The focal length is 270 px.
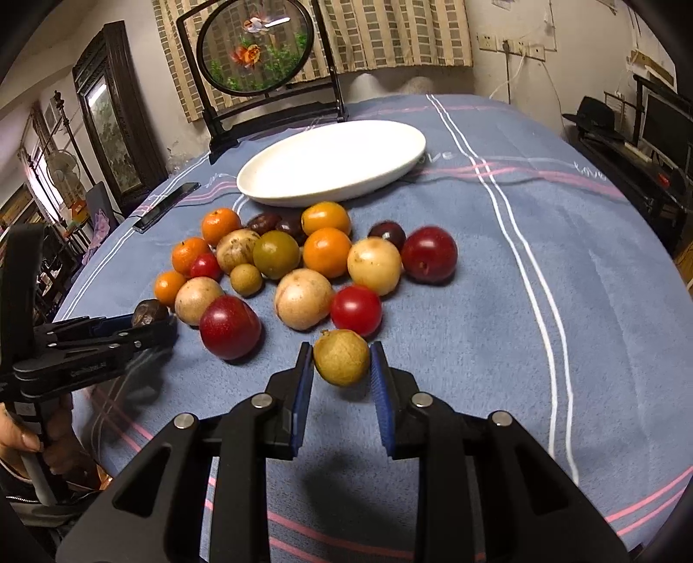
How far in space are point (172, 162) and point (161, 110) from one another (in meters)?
0.371

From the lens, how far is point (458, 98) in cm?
51.1

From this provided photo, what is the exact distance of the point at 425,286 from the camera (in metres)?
0.179

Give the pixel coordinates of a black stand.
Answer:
(256, 48)

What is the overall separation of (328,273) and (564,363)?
0.551 feet

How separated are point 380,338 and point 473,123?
17.18 inches

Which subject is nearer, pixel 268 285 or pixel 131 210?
pixel 268 285

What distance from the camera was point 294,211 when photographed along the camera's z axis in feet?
0.918

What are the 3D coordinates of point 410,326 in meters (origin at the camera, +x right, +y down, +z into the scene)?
(0.042, 0.027, 0.160)

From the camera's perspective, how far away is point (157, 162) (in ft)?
4.088

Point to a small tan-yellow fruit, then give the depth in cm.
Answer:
[341, 357], 10.9 cm

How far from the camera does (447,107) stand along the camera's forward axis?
0.459 meters

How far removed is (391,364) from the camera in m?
0.145

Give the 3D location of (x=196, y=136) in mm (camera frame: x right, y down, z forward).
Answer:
(-871, -874, 1238)

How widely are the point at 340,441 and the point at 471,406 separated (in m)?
0.069

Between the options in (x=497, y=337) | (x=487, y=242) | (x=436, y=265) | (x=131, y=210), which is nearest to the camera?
(x=497, y=337)

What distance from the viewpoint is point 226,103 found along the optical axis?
102.8 cm

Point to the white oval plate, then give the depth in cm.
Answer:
(331, 163), 35.0 cm

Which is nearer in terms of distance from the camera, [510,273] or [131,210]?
[510,273]

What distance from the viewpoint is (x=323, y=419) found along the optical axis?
12.7 centimetres
